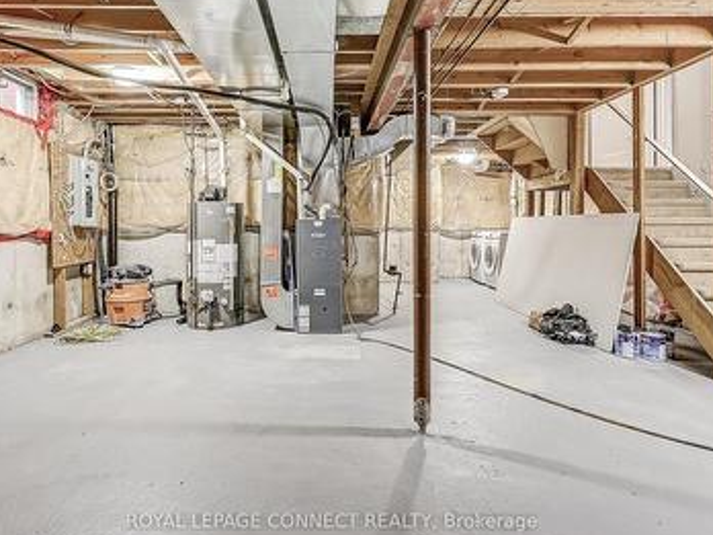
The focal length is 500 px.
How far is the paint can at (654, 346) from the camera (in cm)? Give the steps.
Edge pixels: (652, 332), (652, 360)
Physical span ≈ 22.3 cm
Span in the image = 360 - 332 = 28 px
Depth = focal length · physical span / span in the image = 500 · 22.3 / 28 = 398.2 cm
